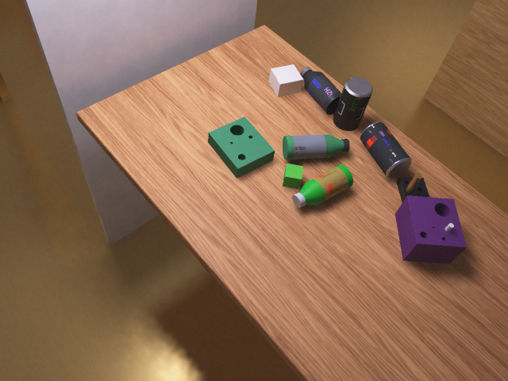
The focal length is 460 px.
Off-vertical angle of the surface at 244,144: 90 deg
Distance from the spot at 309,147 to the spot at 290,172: 8 cm
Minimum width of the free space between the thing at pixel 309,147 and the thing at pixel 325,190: 4 cm
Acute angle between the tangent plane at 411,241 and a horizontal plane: 90 deg
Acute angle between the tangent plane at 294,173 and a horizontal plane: 1 deg
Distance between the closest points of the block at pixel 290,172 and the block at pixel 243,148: 4 cm
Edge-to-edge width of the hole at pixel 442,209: 3 cm
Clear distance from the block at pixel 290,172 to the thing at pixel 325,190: 1 cm
